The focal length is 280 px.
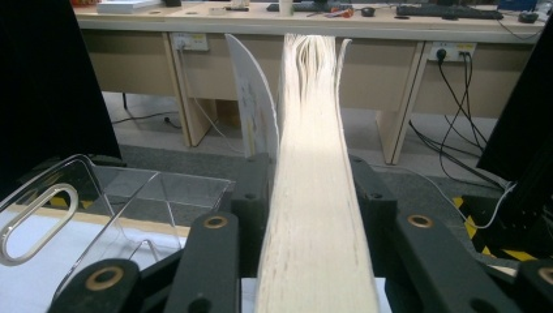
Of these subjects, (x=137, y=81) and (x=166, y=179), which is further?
(x=137, y=81)

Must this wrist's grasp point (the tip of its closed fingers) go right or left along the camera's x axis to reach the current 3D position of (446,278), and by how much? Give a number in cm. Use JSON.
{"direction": "right", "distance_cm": 2.2}

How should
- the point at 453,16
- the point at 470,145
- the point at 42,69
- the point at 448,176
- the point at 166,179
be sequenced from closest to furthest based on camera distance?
the point at 166,179
the point at 42,69
the point at 453,16
the point at 448,176
the point at 470,145

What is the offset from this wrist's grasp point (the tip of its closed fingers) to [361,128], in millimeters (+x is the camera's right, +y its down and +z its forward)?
(582, -203, 1847)

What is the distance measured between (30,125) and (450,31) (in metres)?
1.895

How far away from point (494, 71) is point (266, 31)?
1004mm

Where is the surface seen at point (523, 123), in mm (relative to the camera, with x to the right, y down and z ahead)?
(929, -127, 1058)

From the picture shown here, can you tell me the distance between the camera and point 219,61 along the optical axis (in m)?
1.415

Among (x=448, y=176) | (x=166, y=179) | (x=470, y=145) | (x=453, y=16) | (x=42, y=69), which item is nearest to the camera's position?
(x=166, y=179)

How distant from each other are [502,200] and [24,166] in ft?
7.064

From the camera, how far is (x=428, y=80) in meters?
1.302

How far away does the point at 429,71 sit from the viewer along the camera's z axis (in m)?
1.275

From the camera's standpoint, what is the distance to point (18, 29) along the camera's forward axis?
1050mm

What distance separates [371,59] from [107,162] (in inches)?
55.71

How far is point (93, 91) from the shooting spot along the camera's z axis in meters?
1.221

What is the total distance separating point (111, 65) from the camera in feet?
5.044

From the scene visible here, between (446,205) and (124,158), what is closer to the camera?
(446,205)

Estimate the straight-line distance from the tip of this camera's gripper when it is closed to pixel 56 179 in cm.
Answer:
26.2

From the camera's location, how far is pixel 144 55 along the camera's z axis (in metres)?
1.465

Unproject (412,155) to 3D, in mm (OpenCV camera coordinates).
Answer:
(815, -6, 1690)

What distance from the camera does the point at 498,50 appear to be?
116.4 cm

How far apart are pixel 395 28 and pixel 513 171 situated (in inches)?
30.45

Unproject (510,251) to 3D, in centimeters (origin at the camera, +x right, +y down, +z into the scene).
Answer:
(91.2, 36.7, 109.6)

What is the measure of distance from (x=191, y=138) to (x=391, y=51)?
1.183 m

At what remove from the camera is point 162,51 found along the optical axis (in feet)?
4.700

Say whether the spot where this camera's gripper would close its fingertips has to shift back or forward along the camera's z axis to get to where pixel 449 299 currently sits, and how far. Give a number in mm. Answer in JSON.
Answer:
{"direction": "back", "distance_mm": 66}

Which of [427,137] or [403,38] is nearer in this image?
[403,38]
